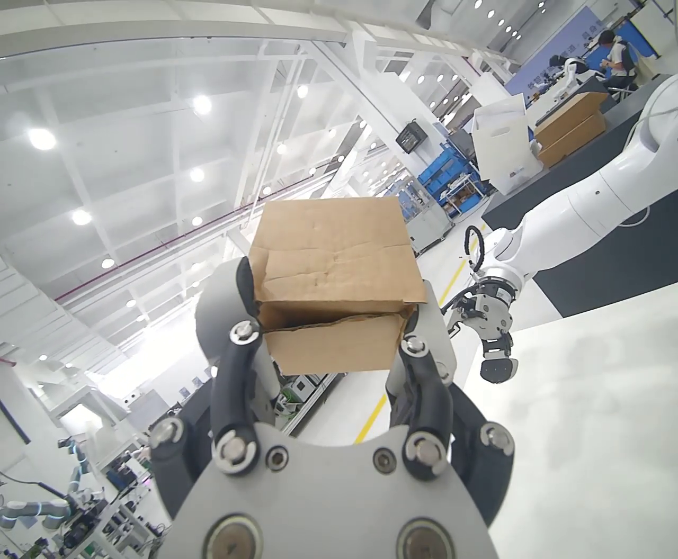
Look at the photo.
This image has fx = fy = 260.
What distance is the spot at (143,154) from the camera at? Around 497.3cm.
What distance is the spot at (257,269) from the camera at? Around 11.6cm.
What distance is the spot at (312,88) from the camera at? Around 640.1cm.
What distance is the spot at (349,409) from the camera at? Around 257.6cm.
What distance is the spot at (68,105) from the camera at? Around 350.7cm.
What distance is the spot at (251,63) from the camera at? Around 509.5cm.
